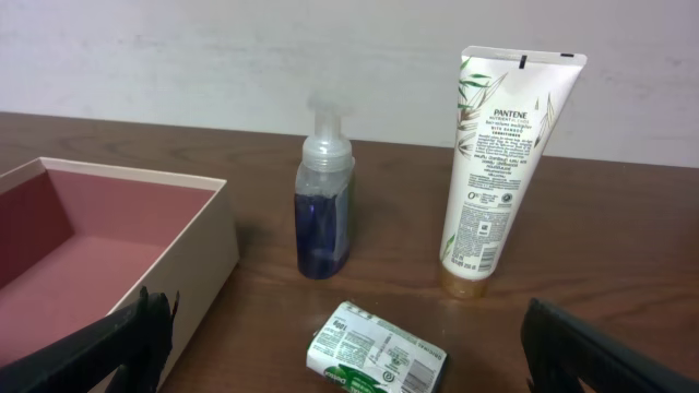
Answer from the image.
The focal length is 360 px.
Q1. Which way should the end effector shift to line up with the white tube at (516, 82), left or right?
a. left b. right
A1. b.

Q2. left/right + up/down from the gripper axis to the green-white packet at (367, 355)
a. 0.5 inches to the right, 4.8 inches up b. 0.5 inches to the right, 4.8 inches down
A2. b.

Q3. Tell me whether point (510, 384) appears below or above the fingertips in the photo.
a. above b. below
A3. b.

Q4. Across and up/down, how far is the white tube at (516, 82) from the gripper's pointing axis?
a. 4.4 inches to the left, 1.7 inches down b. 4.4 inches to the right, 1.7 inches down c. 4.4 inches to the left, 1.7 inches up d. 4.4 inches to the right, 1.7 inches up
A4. d.

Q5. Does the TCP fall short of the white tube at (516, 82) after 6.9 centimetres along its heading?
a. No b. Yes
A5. b.

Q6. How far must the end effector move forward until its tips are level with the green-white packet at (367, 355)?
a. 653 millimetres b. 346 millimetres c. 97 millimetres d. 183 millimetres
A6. c.

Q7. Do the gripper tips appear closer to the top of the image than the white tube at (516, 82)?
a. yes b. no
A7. b.

